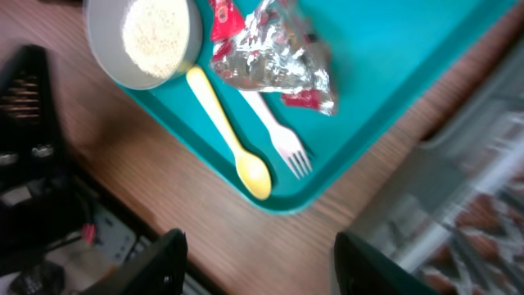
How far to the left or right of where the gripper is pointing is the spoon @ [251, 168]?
left 0.010 m
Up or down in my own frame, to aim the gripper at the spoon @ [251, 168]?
down
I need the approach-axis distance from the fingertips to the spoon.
0.180 m
